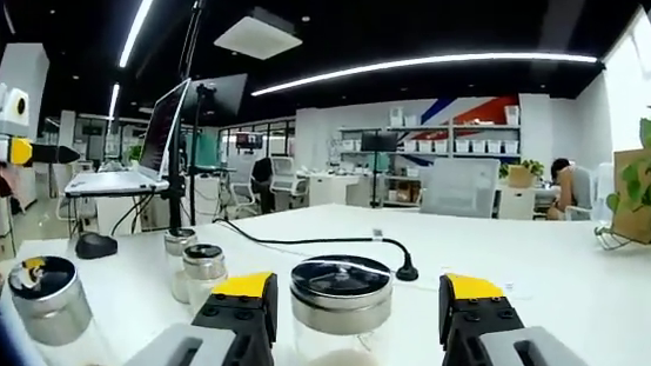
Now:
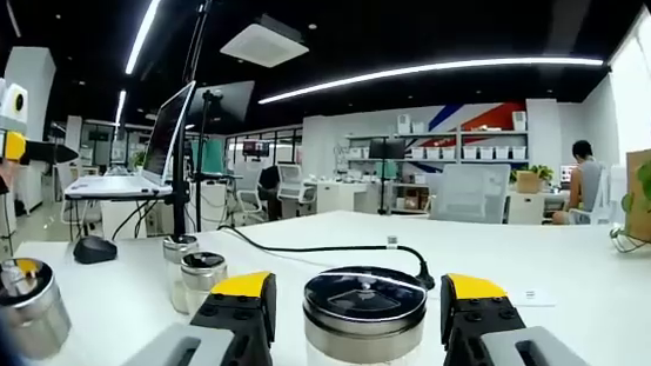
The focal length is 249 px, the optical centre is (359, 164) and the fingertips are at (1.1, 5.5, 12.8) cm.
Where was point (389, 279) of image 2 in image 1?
[361, 266]
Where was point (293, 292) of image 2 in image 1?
[283, 279]
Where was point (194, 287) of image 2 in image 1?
[194, 277]
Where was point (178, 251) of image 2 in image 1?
[178, 244]
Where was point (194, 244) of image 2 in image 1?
[193, 237]
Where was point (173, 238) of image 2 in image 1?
[171, 231]
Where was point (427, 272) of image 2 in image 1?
[410, 264]
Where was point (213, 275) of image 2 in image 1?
[212, 265]
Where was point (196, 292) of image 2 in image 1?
[197, 281]
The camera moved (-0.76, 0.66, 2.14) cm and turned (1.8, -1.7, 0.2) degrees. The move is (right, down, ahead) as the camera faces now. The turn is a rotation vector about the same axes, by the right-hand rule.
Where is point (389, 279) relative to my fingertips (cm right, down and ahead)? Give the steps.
Same point in image 1: (361, 266)
Lens distortion: too large to triangulate
Estimated depth ≈ 10.6 cm
Right of the camera ≈ 1.4 cm
Down from the camera ≈ 5.4 cm
From the fingertips = (right, down, depth) - fingertips = (1.4, 5.4, 10.6) - (1.1, 5.5, 12.8) = (0.3, -0.1, -2.2) cm
Is that point where the fingertips would close? yes
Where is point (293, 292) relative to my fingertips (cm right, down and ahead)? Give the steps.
Same point in image 1: (283, 279)
Lens distortion: too large to triangulate
Estimated depth ≈ 30.5 cm
Right of the camera ≈ -9.2 cm
Down from the camera ≈ 17.8 cm
From the fingertips = (right, down, depth) - fingertips = (-9.2, 17.8, 30.5) - (1.1, 5.5, 12.8) = (-10.3, 12.3, 17.7) cm
Is that point where the fingertips would close? no
